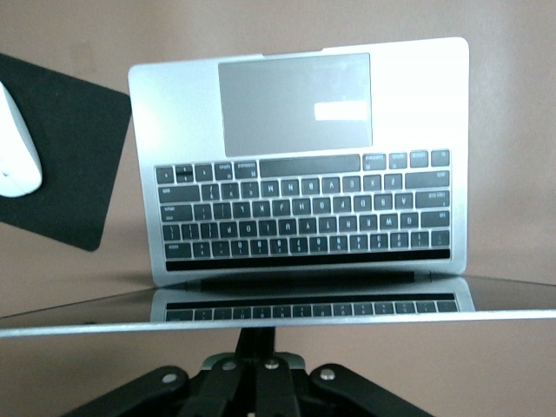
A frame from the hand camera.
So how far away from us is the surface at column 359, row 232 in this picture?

31.4 centimeters

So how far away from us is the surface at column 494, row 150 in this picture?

30.1 centimeters

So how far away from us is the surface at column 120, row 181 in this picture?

32.8 centimeters

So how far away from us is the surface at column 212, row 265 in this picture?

32.8 centimeters

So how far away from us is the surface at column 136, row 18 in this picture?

30.6 centimeters

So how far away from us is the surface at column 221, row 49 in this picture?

30.5 centimeters

